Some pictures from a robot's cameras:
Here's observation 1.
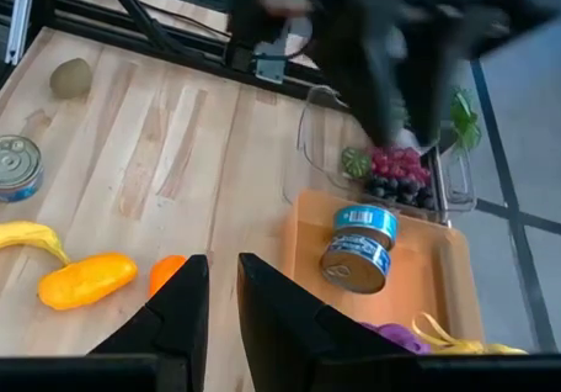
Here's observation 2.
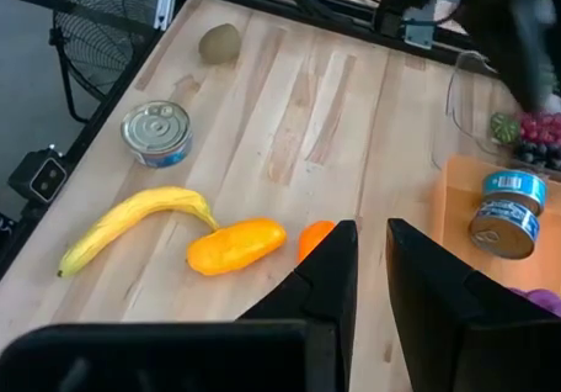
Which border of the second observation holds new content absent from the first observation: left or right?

left

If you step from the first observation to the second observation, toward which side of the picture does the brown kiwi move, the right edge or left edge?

right edge

